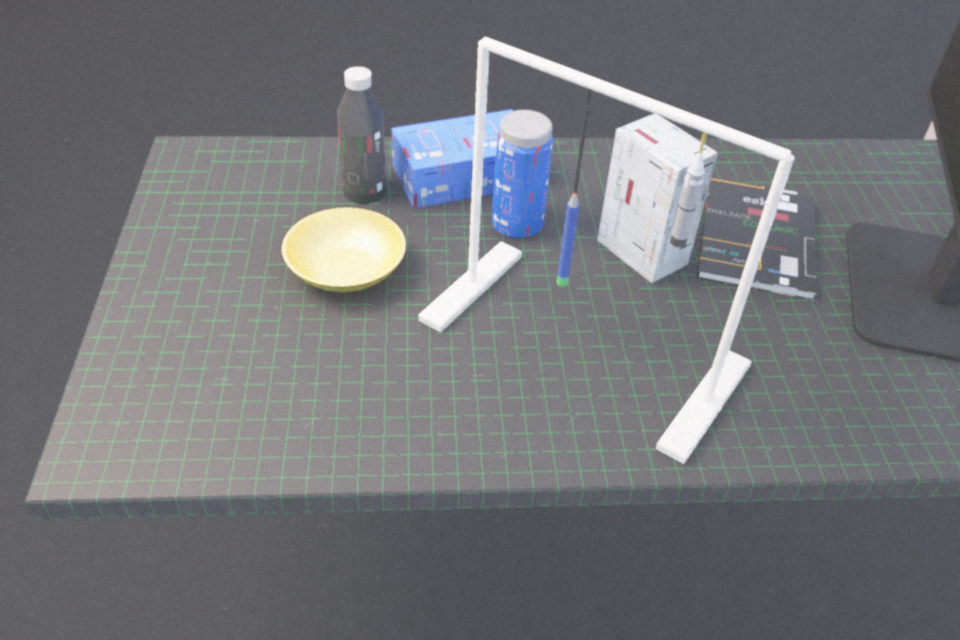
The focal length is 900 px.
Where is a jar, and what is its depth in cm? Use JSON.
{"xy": [521, 173], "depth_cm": 103.1}
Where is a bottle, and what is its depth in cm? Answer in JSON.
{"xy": [361, 140], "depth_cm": 107.4}
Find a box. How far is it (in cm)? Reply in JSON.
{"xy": [650, 195], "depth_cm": 99.5}
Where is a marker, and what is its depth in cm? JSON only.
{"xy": [688, 202], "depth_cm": 78.2}
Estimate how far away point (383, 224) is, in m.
1.066
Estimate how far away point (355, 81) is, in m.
1.033
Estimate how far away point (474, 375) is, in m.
0.938
